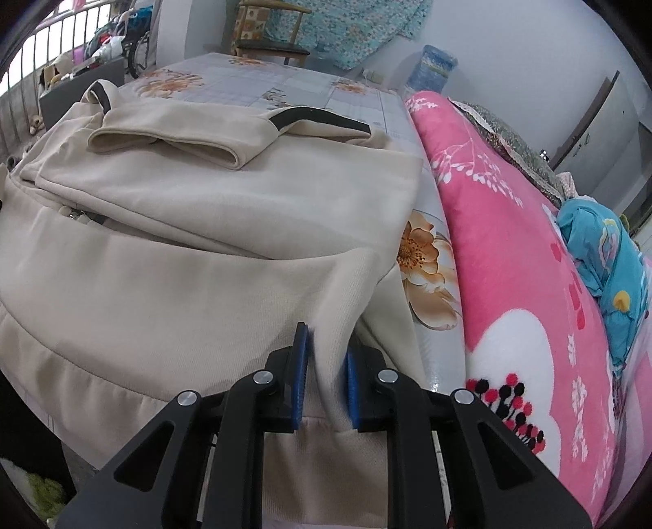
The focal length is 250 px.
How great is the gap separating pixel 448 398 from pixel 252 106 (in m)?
0.375

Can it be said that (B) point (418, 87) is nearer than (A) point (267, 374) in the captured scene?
No

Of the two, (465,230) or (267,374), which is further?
(465,230)

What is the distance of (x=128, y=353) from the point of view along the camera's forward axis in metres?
0.096

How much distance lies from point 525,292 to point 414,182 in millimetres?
153

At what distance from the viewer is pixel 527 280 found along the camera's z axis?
0.617ft

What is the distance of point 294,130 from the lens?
8.45 inches

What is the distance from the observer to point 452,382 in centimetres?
13.2

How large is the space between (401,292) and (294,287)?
6.3cm

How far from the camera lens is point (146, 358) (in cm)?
9.9

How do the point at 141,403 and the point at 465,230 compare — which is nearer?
the point at 141,403

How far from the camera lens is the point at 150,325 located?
4.24 inches

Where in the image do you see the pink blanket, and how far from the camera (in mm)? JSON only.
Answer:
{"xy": [509, 243], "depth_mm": 216}

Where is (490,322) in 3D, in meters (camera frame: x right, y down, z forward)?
(0.134, 0.042, 0.165)

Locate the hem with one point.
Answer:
[330,325]

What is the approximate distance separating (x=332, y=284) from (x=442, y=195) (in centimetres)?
23.6

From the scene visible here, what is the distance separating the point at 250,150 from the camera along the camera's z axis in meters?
0.180

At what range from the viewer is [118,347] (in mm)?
95

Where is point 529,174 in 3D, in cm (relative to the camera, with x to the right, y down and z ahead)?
(59.5, -27.4, 50.1)
